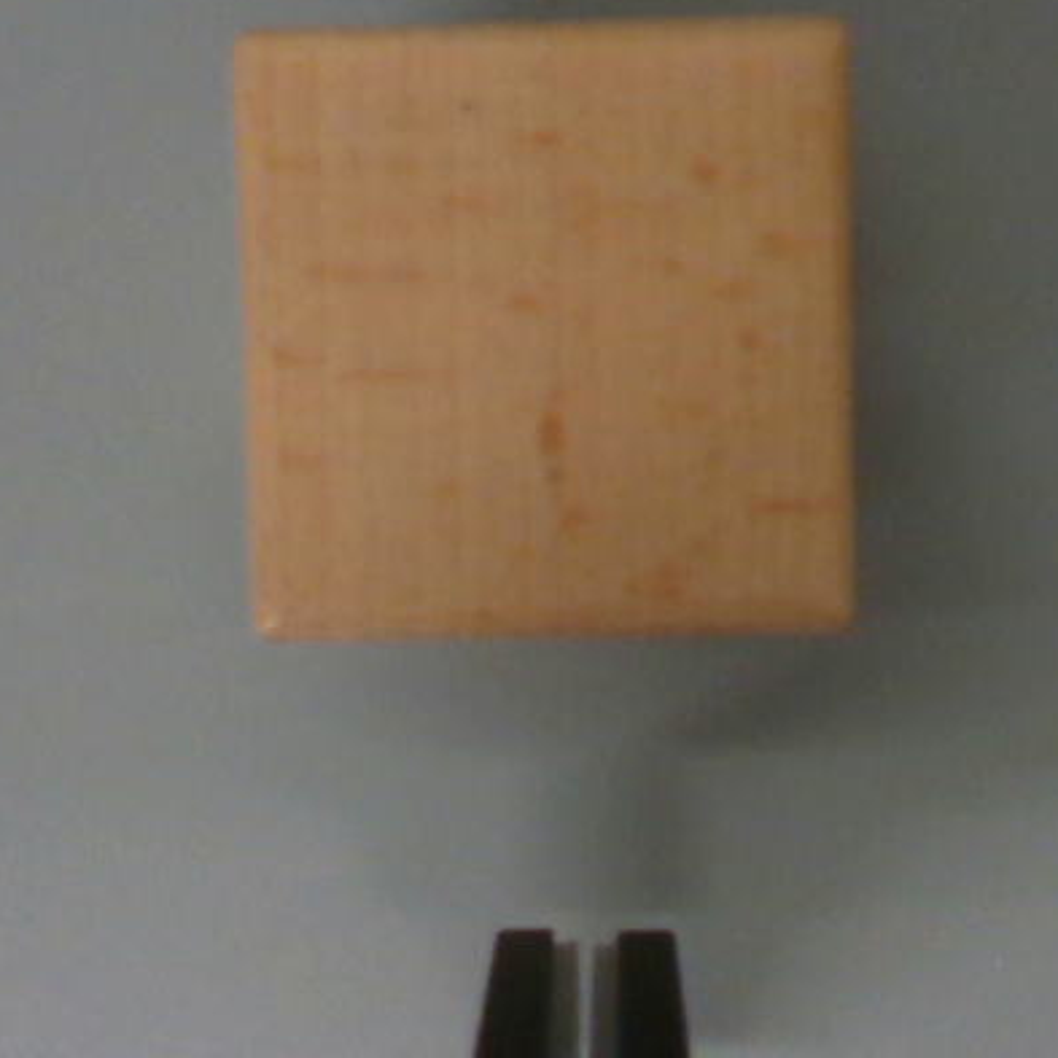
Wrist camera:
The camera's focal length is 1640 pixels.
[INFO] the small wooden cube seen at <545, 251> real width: 43 mm
